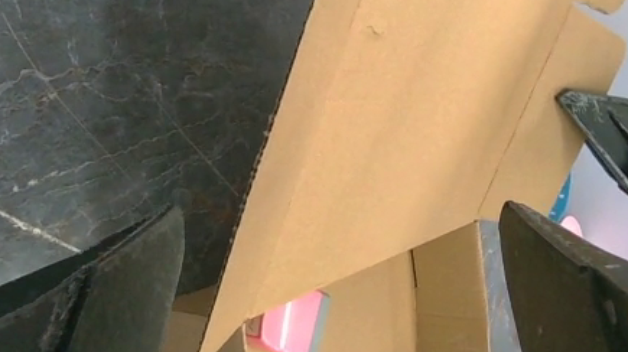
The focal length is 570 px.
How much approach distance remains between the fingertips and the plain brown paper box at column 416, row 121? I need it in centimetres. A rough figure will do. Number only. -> 10
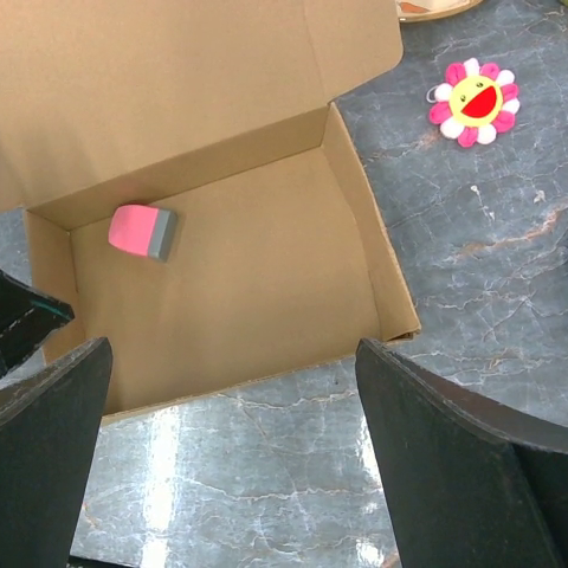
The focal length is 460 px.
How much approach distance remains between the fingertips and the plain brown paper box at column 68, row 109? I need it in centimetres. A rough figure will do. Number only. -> 24
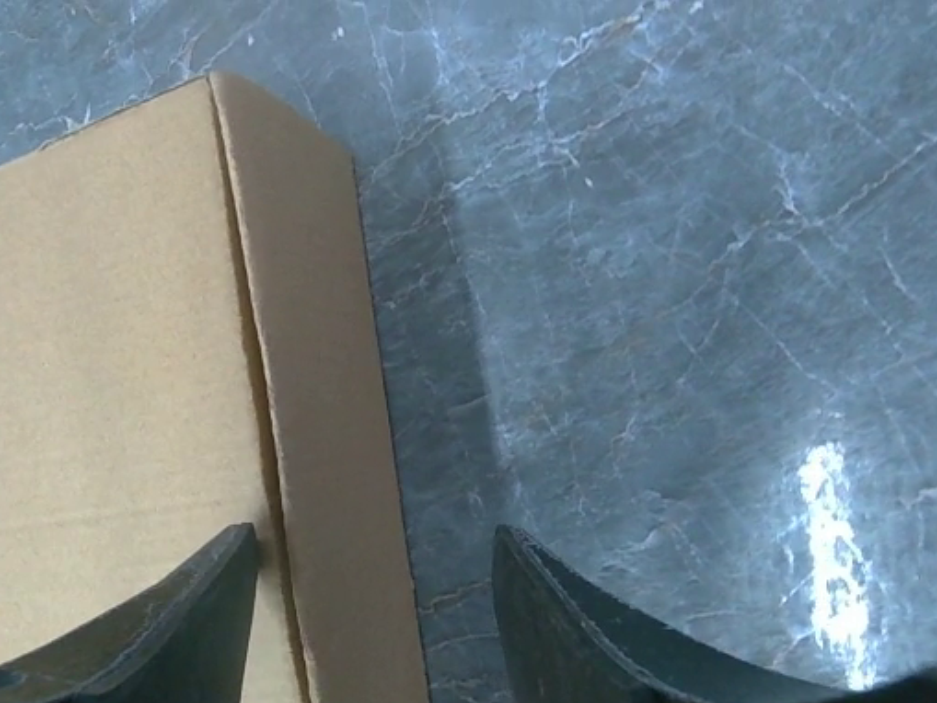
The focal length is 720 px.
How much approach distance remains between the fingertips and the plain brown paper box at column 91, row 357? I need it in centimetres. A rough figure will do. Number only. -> 4
